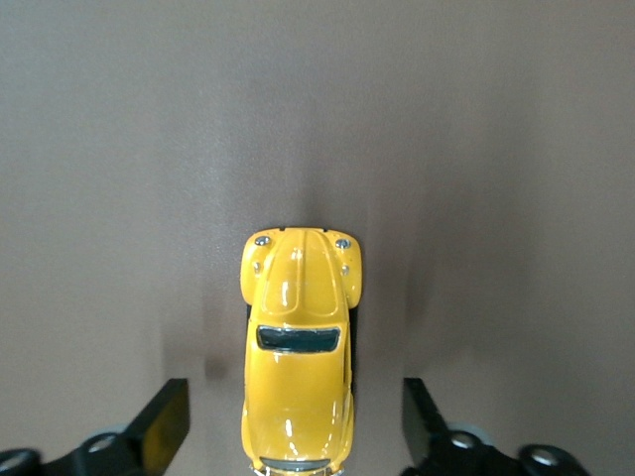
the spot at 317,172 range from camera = 15.9 cm
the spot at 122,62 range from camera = 15.5 cm
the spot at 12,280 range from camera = 16.3 cm
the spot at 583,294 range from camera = 16.4 cm
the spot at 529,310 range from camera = 16.5 cm
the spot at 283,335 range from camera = 13.3 cm
